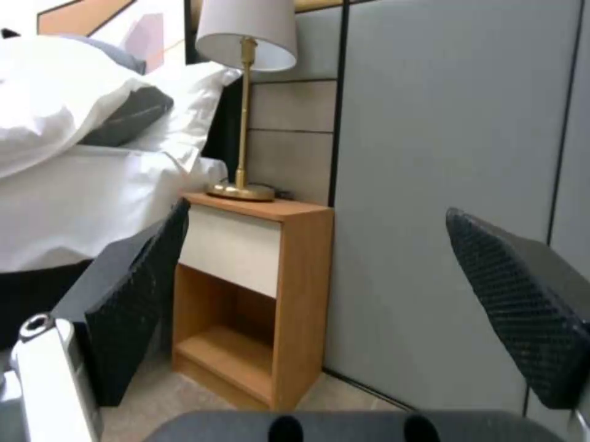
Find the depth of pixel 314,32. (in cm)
Maybe 95.8 cm.
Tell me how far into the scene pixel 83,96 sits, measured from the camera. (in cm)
67.8 cm, roughly.
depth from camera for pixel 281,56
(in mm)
I'd estimate 884 mm.
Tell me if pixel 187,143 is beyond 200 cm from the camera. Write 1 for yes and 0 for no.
0
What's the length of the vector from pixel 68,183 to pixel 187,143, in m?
It comes to 0.359 m.
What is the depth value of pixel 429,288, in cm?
82.2 cm.
